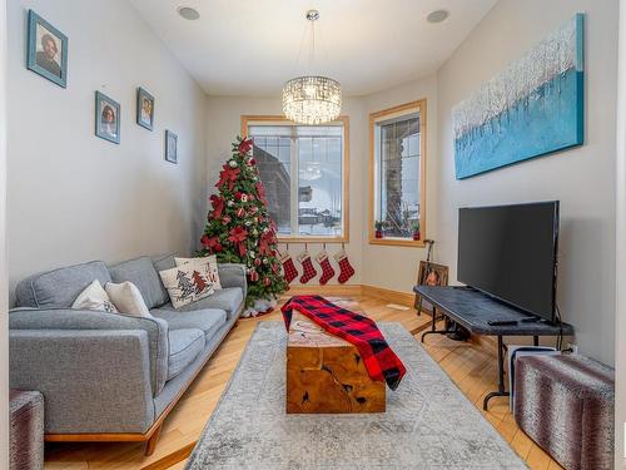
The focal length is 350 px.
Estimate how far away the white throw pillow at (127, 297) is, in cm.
207.6
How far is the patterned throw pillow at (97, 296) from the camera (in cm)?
198.1
